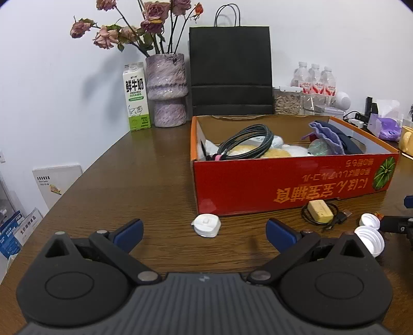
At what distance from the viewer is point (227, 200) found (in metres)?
0.20

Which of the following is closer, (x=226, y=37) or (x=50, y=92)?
(x=226, y=37)

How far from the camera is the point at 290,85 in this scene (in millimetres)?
636

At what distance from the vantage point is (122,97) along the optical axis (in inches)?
25.96

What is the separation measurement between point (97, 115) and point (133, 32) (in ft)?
1.28

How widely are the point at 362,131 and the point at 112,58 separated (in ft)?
2.68

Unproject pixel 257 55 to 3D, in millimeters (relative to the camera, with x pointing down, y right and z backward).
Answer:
(-356, 159, -495)

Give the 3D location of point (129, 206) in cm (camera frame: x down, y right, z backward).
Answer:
(4.6, -10.2, -24.5)

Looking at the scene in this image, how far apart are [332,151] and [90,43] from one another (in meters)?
0.87

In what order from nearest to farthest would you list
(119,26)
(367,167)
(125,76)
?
1. (367,167)
2. (119,26)
3. (125,76)

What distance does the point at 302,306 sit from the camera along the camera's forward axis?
4.0 centimetres

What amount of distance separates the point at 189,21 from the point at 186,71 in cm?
20.4

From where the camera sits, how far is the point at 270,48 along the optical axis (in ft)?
1.56

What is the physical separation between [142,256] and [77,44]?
0.86 metres

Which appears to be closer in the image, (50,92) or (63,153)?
(50,92)

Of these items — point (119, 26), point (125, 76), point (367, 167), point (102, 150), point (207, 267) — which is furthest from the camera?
point (102, 150)

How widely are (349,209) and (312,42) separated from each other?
0.70 m

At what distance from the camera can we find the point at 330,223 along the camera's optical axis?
17.6 centimetres

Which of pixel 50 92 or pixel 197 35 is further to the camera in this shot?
pixel 50 92

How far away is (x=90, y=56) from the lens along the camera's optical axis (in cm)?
57.1

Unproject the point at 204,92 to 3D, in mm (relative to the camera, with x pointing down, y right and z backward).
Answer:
(-246, -1, -555)

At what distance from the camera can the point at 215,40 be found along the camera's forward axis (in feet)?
1.59

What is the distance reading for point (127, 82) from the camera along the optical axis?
1.778 feet
